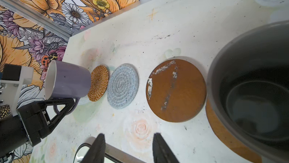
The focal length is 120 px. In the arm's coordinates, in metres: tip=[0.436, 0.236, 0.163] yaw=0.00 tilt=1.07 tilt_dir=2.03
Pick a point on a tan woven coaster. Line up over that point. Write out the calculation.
Tan woven coaster: pixel (98, 82)
Spot straight below the gripper: (185, 135)
Gap right in the image ~ -0.230 m
Gap up in the image ~ 0.135 m
Image right, in the arm's axes = (cos(yaw), sin(yaw)) = (cos(0.00), sin(0.00)) = (1.000, 0.000)
Image up, in the arm's axes = (-sin(yaw), cos(yaw)) = (0.000, 1.000)
Move = gap right * image right + gap up * image up = -0.230 * (1.000, 0.000) + 0.135 * (0.000, 1.000) = (-0.230, 0.135) m
New position = tip + move = (0.436, 0.236) + (-0.230, 0.135) = (0.206, 0.371) m
Distance to move = sqrt((-0.230)**2 + 0.135**2) = 0.267 m
Already lined up (within 0.02 m)? 0.267 >= 0.02, so no
